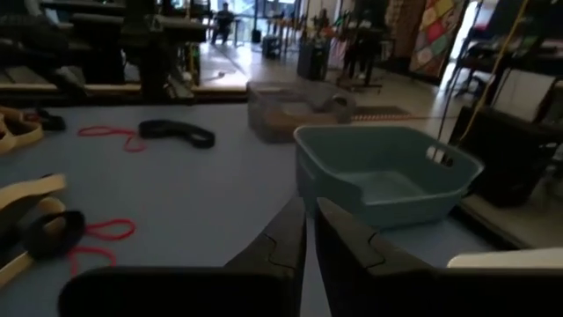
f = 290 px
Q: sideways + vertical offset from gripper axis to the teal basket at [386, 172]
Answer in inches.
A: Right: 5.8 in, down: 4.6 in
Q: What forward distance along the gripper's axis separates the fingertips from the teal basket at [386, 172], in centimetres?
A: 31.4 cm
